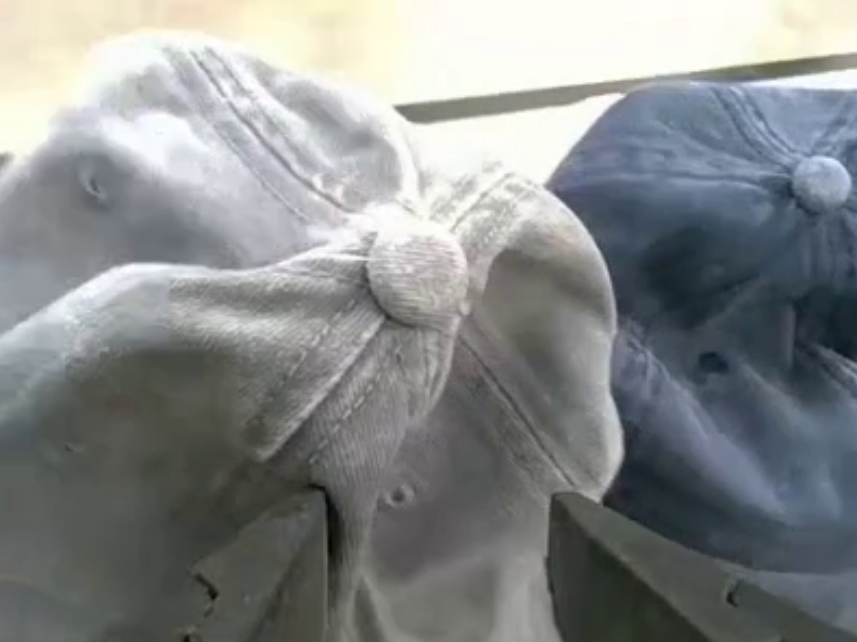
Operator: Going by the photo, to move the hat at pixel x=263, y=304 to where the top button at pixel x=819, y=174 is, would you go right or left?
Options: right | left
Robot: right
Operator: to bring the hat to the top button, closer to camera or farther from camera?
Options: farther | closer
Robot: farther
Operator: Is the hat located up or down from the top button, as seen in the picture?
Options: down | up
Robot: down
